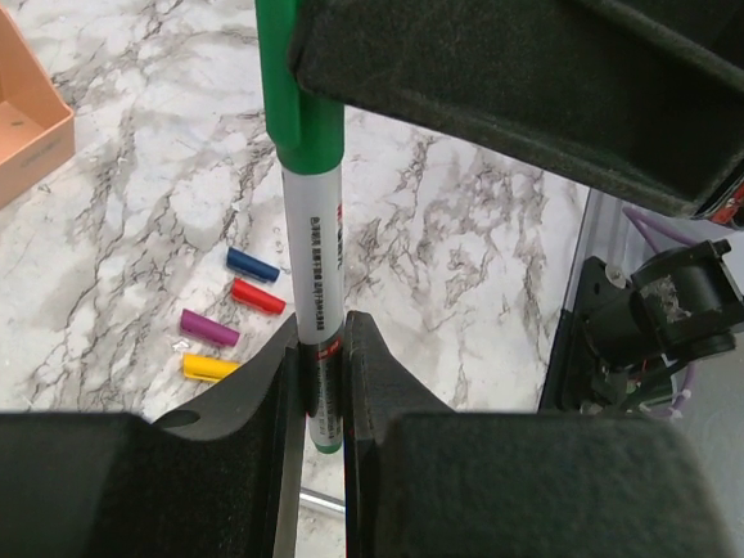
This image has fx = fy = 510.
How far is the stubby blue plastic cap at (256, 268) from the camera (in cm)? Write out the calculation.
Real span ≈ 3.9 cm
Edges: (227, 255), (276, 278)
Span in pixels = √((276 − 227)² + (278 − 255)²) = 54 px
Depth = focal length × real span ÷ span in pixels = 510 × 3.9 ÷ 54 = 36.8 cm
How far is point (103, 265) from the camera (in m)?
0.337
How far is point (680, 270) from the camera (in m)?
0.397
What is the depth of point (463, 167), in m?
0.545
